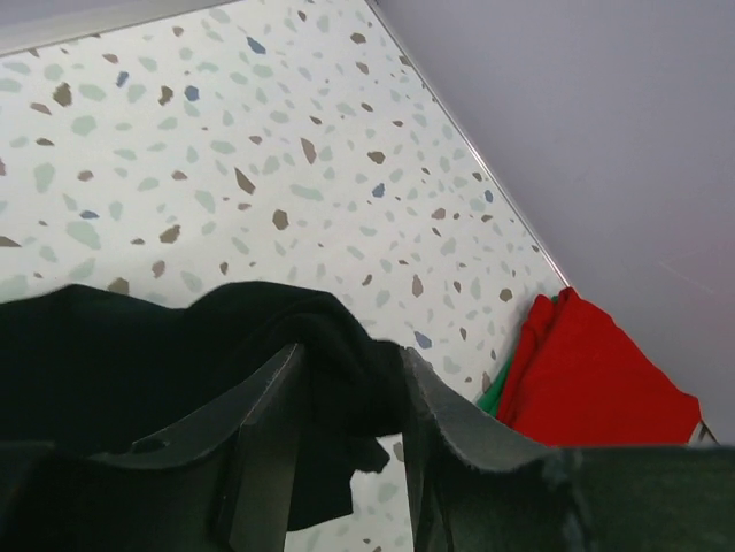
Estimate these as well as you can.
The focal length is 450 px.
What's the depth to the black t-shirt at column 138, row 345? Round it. 12 inches
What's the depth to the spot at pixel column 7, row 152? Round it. 12 inches
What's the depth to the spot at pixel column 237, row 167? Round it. 15 inches
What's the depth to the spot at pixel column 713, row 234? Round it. 17 inches
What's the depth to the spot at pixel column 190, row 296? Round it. 14 inches
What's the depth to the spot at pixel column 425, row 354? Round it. 17 inches
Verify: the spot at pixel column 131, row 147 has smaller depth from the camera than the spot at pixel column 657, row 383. yes
